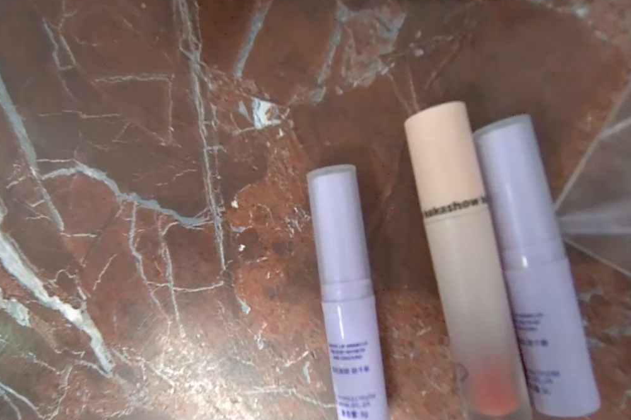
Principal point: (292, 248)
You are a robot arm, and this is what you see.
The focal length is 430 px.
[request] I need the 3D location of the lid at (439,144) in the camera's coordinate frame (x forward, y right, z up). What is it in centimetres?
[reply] (12.5, 4.6, 2.9)
